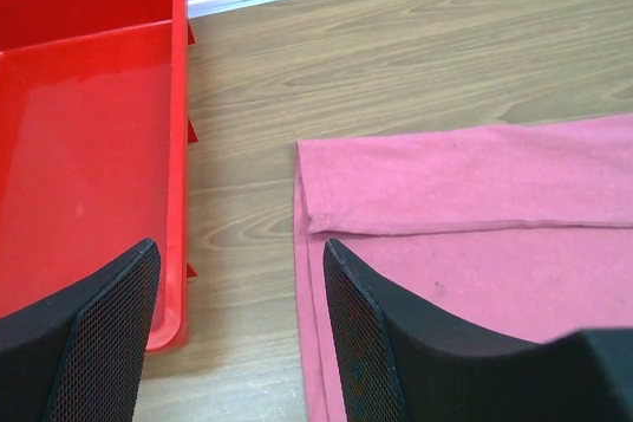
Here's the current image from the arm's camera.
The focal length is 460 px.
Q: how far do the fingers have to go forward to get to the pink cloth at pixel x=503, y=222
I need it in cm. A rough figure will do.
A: 15cm
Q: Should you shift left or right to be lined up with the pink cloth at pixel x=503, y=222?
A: right
